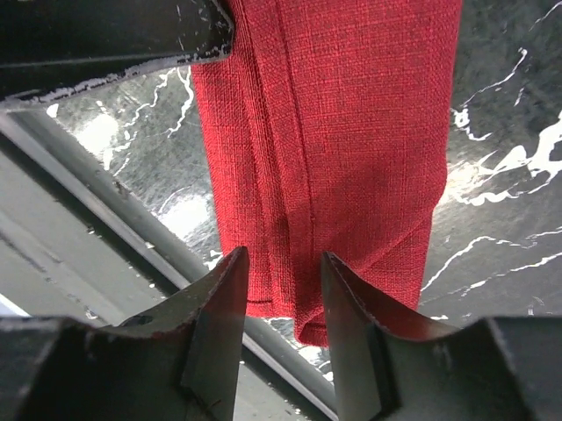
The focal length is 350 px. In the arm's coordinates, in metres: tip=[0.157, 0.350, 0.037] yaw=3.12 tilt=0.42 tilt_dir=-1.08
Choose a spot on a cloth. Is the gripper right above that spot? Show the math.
Cloth: pixel (325, 109)
Going straight down, the gripper lands at: (284, 247)
Error right in the image: about 0.015 m
Error up in the image: about 0.060 m
Image right, in the arm's axes = (cos(yaw), sin(yaw)) = (cos(3.12), sin(3.12)) = (-1.000, 0.022)
Image up, in the arm's axes = (-sin(yaw), cos(yaw)) = (-0.022, -1.000)
Move = error right * image right + error up * image up = 0.015 * (-1.000, 0.022) + 0.060 * (-0.022, -1.000) = (-0.016, -0.060) m
New position = tip + move = (0.157, 0.350) + (-0.016, -0.060) = (0.141, 0.290) m
Distance to move = sqrt((-0.016)^2 + (-0.060)^2) = 0.062 m
Lined up (within 0.02 m)? 0.062 >= 0.02, so no
